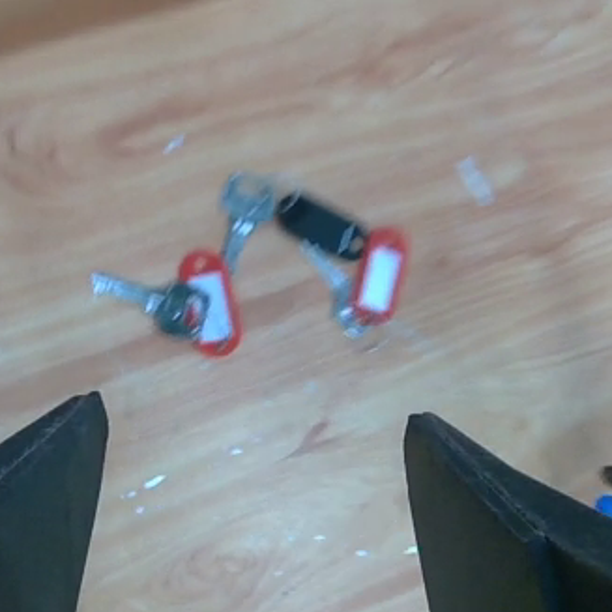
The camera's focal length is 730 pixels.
### Ignoring left-right and up-down, how far ahead of the fingers along the gripper's pointing direction is the red-tagged key at <203, 268>, in inches? Roughly is fine.
Around 6 inches

### Say whether the arm needs to shift left or right to align with the black-tagged key at <304, 214>.
Right

### Is the gripper pointing at the red-tagged key at <203, 268> tightly enough, meaning within 2 inches?
No

